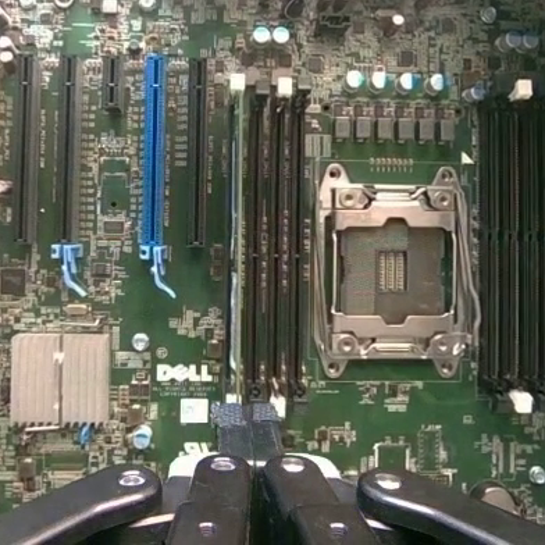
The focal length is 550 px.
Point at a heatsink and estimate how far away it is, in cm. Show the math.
Pixel: (59, 376)
Opposite edges: (11, 379), (109, 379)
Size in the image = 109 - 11 = 98 px
Physical size ≈ 4.5 cm
Depth = focal length · physical size / size in the image = 550 · 4.5 / 98 = 25.3 cm
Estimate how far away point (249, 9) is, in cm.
27.4
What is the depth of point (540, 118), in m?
0.273
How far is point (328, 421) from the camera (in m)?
0.267
